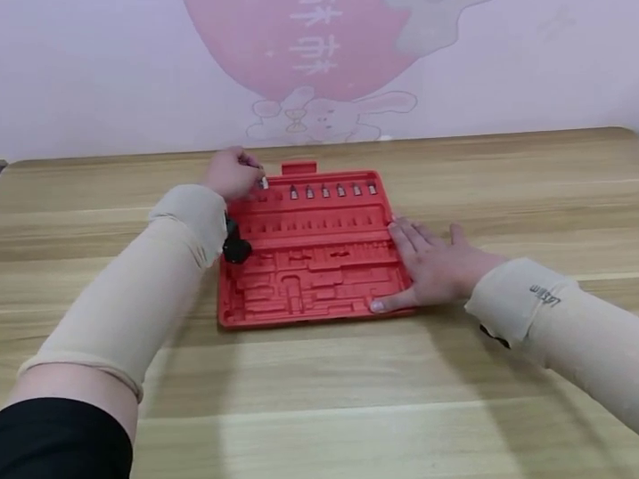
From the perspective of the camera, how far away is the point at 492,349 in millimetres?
489

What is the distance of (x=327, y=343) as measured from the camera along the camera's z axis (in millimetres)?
484

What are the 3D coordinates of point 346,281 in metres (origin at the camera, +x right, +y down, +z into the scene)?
(0.032, 0.057, 0.527)

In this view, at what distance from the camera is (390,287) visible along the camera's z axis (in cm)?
52.8

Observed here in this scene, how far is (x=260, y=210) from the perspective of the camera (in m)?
0.585

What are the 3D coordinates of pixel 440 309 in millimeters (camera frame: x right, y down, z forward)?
(139, 90, 514)

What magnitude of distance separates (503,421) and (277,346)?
239 millimetres

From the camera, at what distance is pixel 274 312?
490 mm

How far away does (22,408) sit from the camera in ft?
0.788

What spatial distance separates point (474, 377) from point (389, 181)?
30.6 centimetres

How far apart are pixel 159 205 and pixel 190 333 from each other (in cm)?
17.1

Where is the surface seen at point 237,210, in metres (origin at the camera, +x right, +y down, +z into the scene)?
(-0.113, -0.045, 0.586)

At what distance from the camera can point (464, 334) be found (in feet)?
1.630

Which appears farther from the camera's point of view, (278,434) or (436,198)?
(436,198)

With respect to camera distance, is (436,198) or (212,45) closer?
(212,45)

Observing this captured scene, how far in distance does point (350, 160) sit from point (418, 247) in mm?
215

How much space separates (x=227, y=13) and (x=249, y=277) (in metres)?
0.329

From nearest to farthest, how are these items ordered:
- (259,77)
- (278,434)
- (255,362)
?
(278,434)
(255,362)
(259,77)

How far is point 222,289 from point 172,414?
154mm

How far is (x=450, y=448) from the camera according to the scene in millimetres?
423

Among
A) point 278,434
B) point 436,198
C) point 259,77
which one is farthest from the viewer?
point 436,198

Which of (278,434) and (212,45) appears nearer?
(278,434)

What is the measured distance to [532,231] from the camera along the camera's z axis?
0.578 meters
